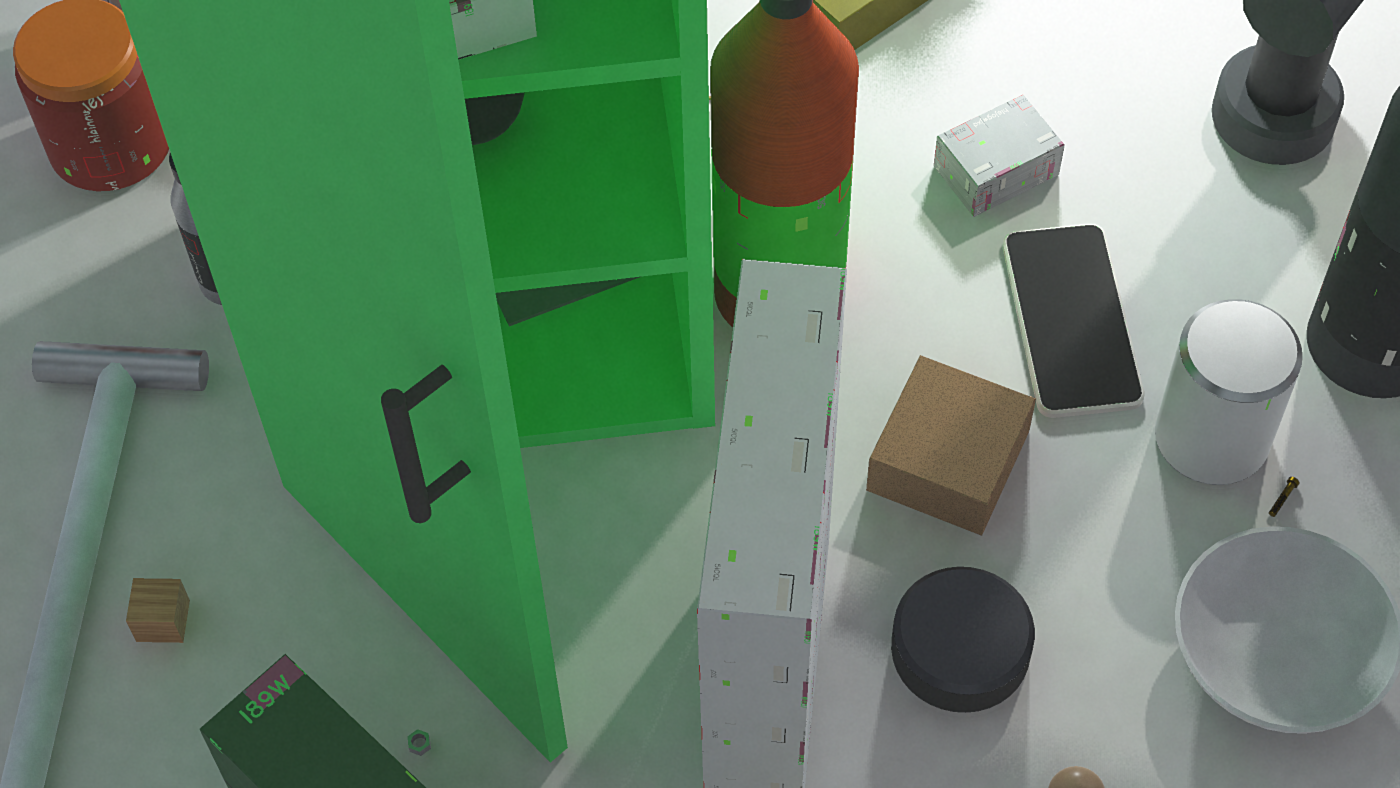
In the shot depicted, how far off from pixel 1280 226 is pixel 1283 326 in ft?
0.628

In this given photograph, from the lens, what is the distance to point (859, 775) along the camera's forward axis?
1.423 meters

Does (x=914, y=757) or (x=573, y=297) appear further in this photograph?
(x=573, y=297)

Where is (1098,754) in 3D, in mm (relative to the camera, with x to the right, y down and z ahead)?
(238, 216, 1427)

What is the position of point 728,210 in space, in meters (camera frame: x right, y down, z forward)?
(0.018, -0.114, 1.479)

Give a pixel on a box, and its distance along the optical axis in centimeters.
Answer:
(950, 444), 149.1 centimeters

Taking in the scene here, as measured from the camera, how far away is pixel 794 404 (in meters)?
1.200

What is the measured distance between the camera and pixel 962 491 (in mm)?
1474

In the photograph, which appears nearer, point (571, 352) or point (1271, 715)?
point (1271, 715)

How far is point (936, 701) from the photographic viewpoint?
4.703ft

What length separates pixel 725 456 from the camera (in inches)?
46.66

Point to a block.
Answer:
[158, 610]

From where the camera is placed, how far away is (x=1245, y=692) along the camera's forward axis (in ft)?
4.730

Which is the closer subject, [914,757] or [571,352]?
[914,757]

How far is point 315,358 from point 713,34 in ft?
1.843

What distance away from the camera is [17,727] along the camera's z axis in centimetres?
142.2

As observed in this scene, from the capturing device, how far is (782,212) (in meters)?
1.454

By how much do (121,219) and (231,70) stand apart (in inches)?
24.30

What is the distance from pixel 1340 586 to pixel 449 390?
0.629 metres
